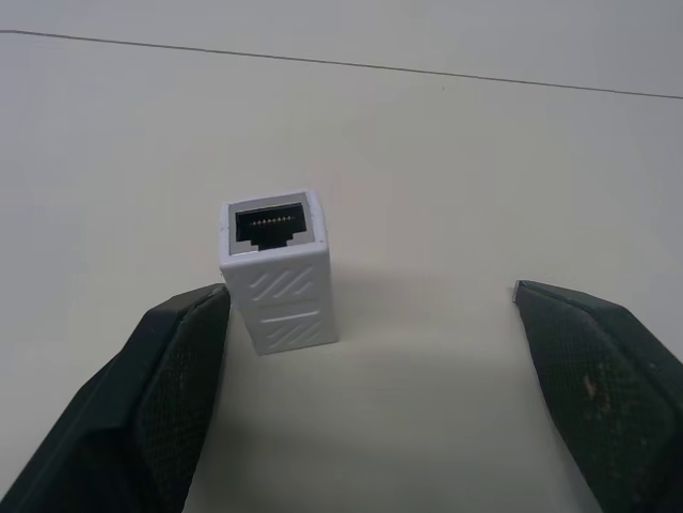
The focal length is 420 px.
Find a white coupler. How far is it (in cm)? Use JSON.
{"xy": [276, 271], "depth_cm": 8.4}
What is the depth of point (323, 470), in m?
0.086
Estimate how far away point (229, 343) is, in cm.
10.6
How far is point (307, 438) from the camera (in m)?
0.090
